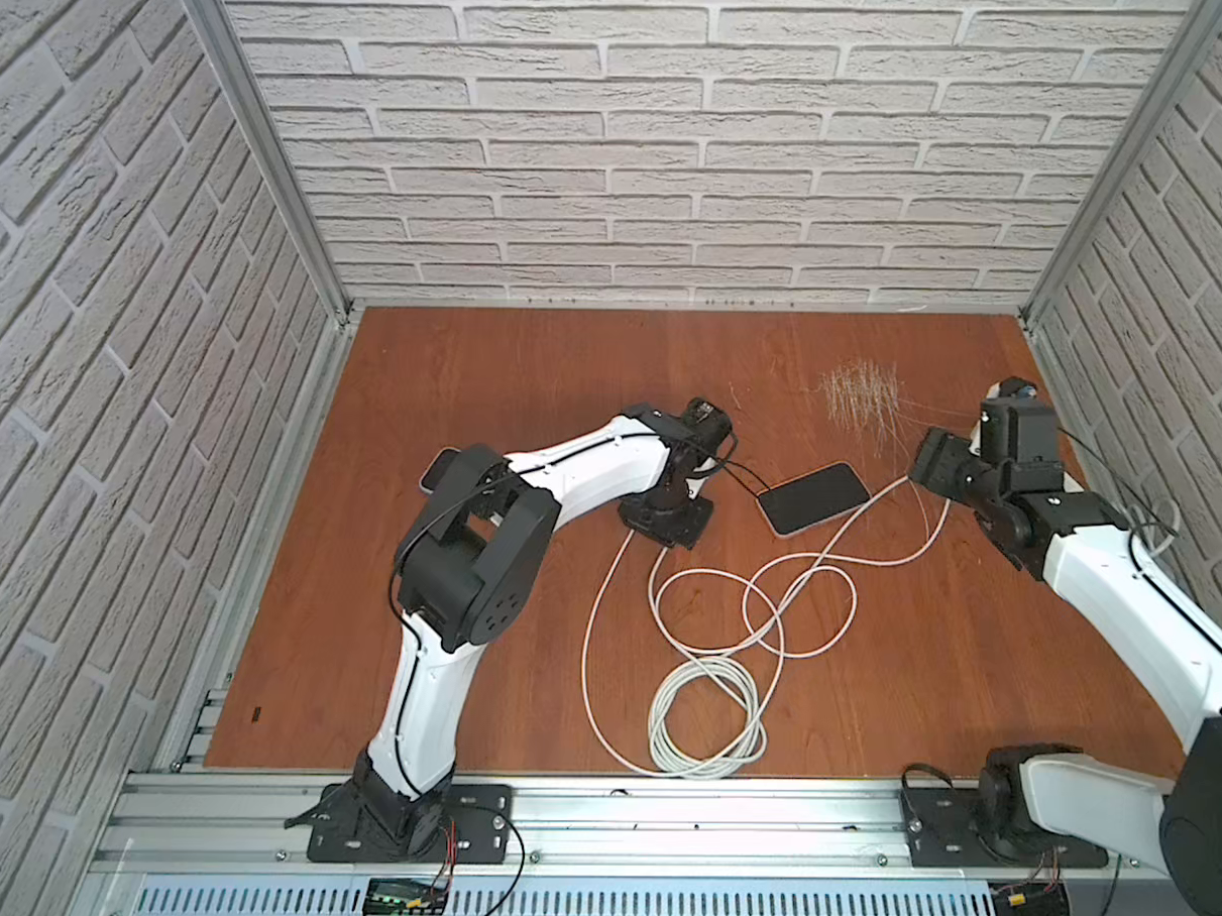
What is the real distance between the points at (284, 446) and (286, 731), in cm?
44.1
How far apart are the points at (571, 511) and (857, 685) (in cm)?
47.2
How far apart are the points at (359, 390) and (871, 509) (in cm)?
77.1
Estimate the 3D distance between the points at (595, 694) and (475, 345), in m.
0.585
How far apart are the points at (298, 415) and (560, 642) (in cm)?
57.9
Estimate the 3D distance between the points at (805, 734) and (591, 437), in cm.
44.1
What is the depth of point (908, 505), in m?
0.998
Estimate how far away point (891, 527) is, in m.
0.980
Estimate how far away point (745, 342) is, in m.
1.182
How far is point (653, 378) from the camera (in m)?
1.134
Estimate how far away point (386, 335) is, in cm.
119.3
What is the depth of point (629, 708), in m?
0.830
